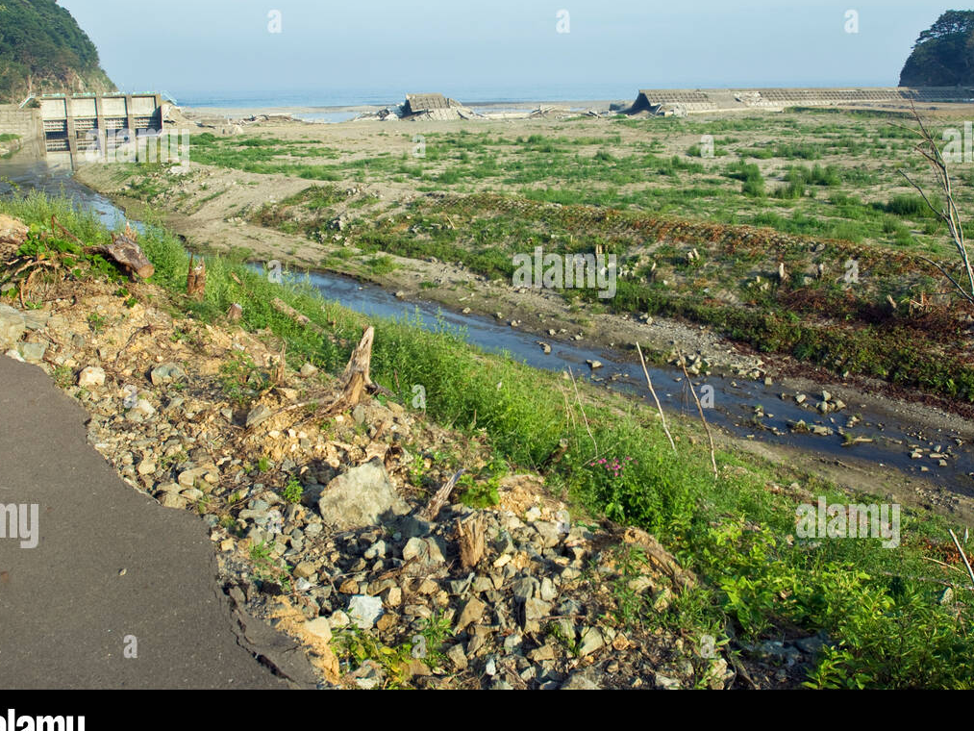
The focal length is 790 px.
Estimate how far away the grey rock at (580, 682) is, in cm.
459.0
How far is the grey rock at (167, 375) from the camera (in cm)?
803.9
